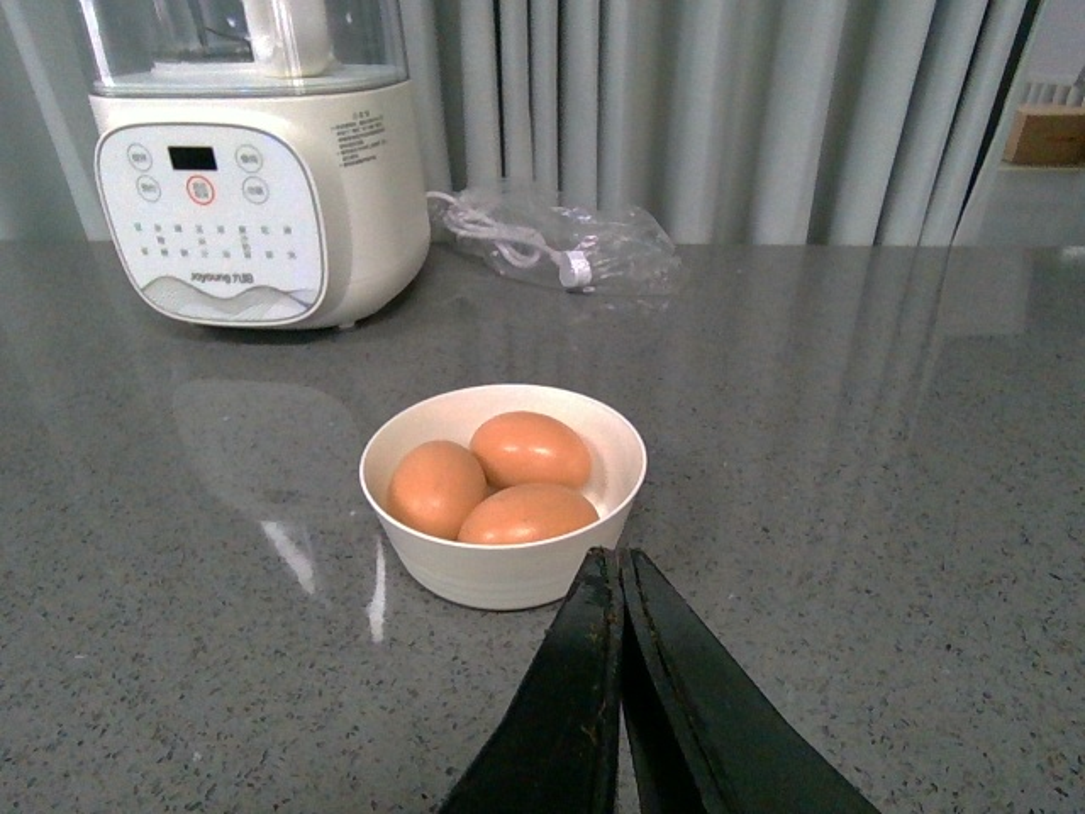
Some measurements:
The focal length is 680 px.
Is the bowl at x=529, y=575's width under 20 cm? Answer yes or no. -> Yes
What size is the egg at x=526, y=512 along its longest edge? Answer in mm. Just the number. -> 51
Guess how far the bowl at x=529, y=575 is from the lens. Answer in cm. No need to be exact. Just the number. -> 25
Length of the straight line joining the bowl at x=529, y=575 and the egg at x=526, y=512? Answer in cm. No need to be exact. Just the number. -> 2
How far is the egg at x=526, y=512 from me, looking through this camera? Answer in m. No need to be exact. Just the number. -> 0.26
